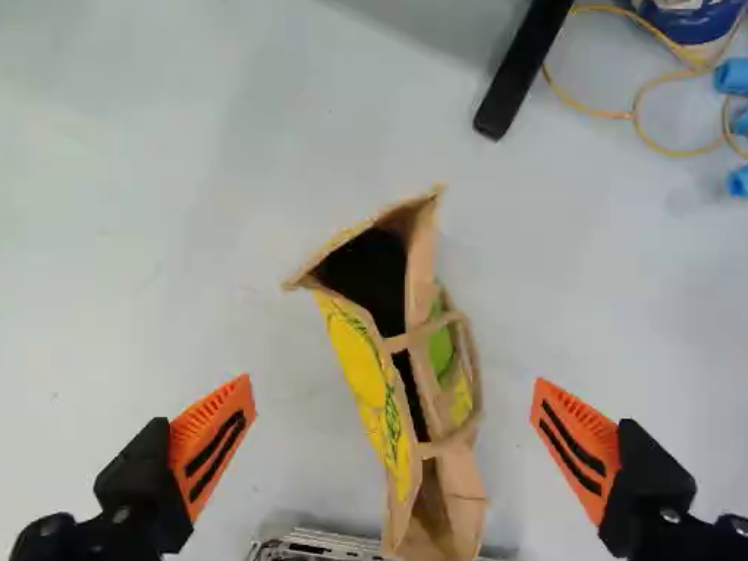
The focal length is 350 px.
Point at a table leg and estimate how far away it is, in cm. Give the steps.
Pixel: (540, 40)
Edge pixels: (518, 27), (551, 45)
Apparent span = sqrt((551 - 518)**2 + (45 - 27)**2) = 38 px
Physical span ~ 6.7 cm
Depth = focal length * physical span / apparent span = 350 * 6.7 / 38 = 61.7 cm
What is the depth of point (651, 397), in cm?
70.4
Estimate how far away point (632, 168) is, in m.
0.67
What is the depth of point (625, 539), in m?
0.11
